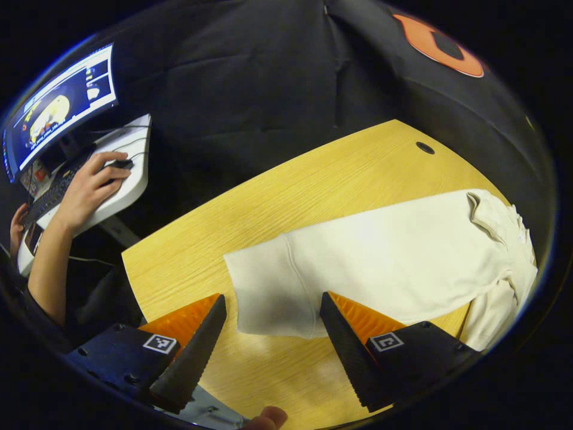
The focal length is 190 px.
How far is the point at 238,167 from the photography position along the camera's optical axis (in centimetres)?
70.5

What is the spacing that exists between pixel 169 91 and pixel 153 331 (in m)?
0.683

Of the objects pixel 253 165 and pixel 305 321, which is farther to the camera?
pixel 253 165

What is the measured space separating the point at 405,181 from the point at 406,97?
1.344 ft

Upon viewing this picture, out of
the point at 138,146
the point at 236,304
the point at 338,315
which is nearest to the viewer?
the point at 338,315

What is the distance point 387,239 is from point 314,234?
85 mm

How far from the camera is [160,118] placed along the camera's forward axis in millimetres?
466

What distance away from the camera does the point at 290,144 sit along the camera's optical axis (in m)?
0.672

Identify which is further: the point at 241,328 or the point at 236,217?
the point at 236,217

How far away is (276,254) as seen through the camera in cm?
18.2

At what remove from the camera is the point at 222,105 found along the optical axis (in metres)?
0.492

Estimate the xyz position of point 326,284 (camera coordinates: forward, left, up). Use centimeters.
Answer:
(16.2, -3.7, -7.2)

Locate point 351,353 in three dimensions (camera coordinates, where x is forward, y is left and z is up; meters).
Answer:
(0.068, -0.034, -0.078)

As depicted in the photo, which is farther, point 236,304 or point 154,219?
point 154,219

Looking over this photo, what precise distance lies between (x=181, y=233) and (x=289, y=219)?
129mm

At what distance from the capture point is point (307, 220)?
21.7 centimetres

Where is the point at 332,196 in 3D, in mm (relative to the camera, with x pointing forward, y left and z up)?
(246, -60, 28)

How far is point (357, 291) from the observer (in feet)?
0.516

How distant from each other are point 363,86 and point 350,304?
70.5 cm

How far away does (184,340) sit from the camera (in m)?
0.066

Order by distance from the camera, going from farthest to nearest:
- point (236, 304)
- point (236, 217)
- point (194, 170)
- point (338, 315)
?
point (194, 170) > point (236, 217) > point (236, 304) > point (338, 315)

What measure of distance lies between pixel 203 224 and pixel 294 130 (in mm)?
566

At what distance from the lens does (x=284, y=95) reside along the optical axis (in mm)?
510
